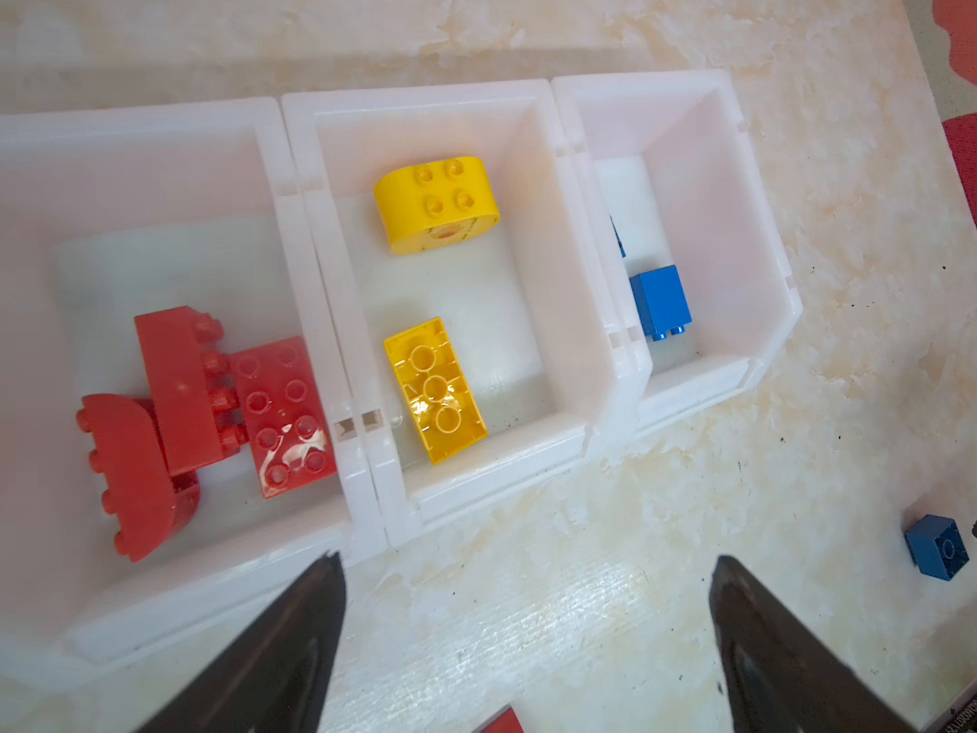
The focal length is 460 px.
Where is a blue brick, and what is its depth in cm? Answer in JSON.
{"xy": [940, 556], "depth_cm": 34.9}
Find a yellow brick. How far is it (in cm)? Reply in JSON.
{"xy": [421, 352], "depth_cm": 23.7}
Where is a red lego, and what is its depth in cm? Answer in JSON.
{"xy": [272, 369], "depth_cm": 21.3}
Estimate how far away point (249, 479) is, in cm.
21.9
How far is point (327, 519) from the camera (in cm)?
19.8
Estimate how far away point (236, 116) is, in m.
0.172
